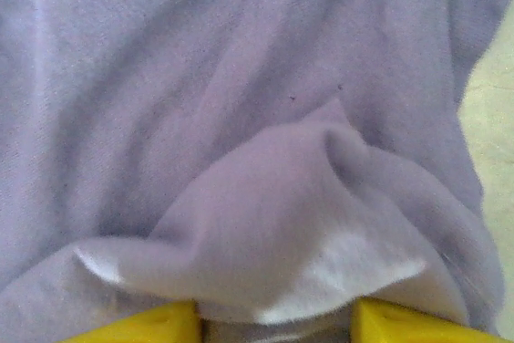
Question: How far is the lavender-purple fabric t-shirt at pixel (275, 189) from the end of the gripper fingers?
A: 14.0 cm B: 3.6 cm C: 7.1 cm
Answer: B

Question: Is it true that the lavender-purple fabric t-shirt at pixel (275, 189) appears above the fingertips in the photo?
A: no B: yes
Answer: B

